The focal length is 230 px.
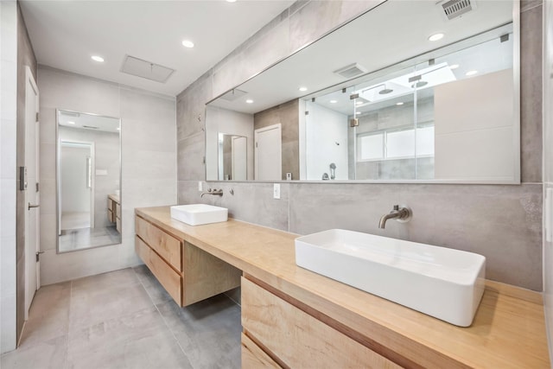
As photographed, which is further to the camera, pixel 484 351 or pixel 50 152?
pixel 50 152

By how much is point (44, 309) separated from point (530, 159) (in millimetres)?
3415

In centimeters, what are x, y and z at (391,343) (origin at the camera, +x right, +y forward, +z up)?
(29, 58, -40)

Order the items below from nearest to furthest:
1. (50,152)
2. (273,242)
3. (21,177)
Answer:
(273,242)
(21,177)
(50,152)

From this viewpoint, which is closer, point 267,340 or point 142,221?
point 267,340

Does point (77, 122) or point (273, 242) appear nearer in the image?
point (273, 242)

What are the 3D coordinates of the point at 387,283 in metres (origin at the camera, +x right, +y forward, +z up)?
(0.34, 0.71, -0.30)

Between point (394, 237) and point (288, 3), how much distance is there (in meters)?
1.65

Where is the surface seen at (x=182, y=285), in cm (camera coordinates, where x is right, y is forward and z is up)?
(-69, 173, -75)

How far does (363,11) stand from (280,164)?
3.43ft

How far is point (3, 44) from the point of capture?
5.05 feet

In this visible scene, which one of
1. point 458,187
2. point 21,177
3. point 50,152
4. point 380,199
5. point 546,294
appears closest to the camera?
point 546,294

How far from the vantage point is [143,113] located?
3.16 metres

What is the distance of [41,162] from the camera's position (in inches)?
98.8

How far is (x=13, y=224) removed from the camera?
1551mm

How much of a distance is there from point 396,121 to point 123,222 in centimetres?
329

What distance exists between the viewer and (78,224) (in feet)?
9.07

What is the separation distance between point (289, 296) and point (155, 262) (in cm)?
184

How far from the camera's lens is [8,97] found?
5.05 ft

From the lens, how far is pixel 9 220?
154 cm

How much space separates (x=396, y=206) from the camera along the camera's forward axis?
3.55ft

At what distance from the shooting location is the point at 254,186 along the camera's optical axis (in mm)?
2002

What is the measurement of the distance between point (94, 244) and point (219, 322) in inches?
79.5
